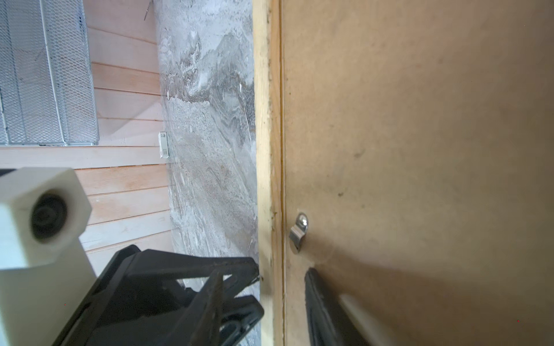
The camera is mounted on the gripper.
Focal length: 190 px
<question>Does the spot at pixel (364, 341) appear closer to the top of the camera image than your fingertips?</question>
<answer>no</answer>
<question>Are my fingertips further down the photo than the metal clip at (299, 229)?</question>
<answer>yes</answer>
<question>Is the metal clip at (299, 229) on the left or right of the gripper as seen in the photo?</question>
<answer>right</answer>
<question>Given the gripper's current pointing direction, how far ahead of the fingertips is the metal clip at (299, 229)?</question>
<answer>~1.4 centimetres</answer>
